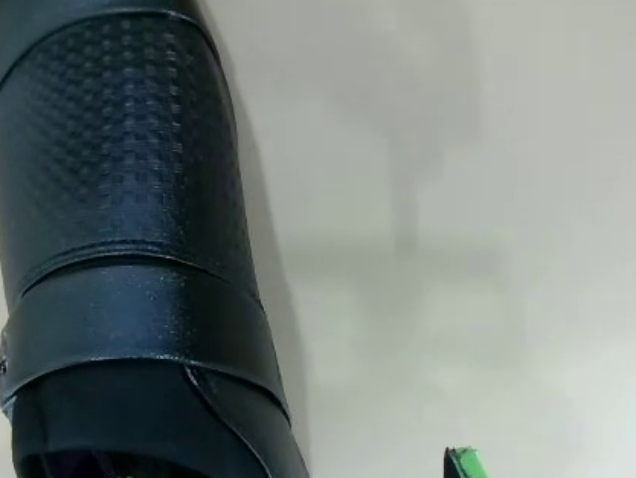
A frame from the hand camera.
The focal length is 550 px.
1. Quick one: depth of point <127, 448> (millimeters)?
101 mm
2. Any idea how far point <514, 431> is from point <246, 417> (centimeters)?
14.6 cm
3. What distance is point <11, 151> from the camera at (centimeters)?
14.2 cm
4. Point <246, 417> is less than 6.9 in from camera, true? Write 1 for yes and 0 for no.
1
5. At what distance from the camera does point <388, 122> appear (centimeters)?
19.3 cm
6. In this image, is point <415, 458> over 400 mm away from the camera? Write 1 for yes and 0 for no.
0
